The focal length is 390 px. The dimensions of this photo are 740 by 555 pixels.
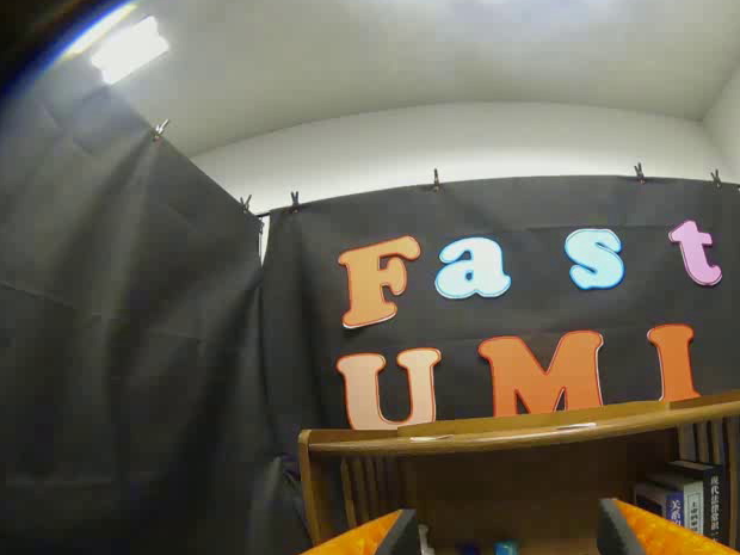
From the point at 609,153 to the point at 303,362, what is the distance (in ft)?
8.202

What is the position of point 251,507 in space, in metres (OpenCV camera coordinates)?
(-0.438, 0.752, 0.978)

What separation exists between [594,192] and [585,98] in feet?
6.534

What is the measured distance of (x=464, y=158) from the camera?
251.9cm

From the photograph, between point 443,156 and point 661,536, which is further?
point 443,156

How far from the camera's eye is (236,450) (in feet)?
3.456

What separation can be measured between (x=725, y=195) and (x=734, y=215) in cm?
14.1

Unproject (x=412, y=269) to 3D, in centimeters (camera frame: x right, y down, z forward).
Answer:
(13.8, -3.2, 129.2)

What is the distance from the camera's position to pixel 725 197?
3.777ft

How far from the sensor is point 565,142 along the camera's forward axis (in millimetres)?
2417

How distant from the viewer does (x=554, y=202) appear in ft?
4.256

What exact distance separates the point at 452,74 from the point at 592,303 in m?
2.477

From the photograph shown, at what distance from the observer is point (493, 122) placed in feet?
8.743

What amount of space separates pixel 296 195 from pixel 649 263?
1.470 metres

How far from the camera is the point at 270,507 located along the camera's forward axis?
101.4 centimetres

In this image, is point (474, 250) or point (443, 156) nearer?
point (474, 250)

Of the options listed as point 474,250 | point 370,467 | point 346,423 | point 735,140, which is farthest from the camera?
point 735,140

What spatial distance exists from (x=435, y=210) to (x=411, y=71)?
1946mm

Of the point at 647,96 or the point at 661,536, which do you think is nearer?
the point at 661,536

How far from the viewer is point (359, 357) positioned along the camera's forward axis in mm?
1197

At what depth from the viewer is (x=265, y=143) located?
3185mm

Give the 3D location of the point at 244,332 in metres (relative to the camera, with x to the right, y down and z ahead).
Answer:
(-0.450, 0.192, 1.317)

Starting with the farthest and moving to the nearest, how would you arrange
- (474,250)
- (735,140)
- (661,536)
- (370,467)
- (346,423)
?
(735,140), (474,250), (346,423), (370,467), (661,536)
